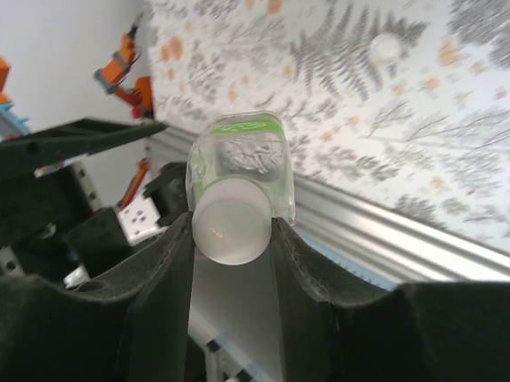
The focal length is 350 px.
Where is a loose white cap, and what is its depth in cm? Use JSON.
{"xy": [385, 46], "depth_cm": 33.9}
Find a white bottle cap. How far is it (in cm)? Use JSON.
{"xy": [229, 223], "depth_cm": 13.8}
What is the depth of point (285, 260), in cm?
10.2
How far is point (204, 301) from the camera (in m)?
0.830
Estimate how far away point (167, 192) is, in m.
0.475
